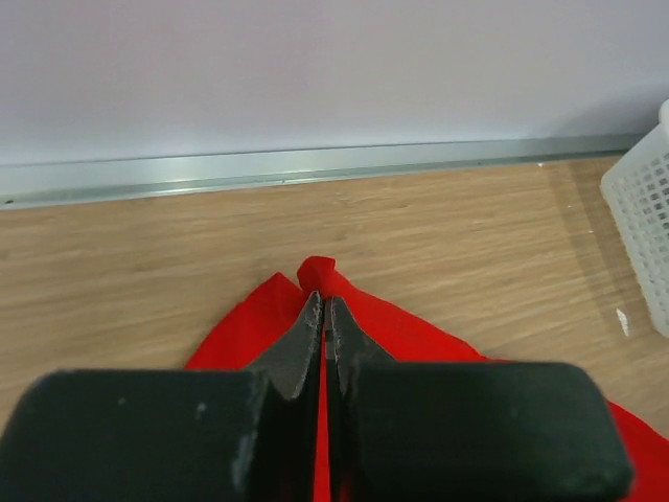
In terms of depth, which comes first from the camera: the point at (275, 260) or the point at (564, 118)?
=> The point at (275, 260)
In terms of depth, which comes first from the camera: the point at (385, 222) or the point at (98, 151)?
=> The point at (98, 151)
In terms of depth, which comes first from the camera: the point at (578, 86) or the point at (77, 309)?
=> The point at (77, 309)
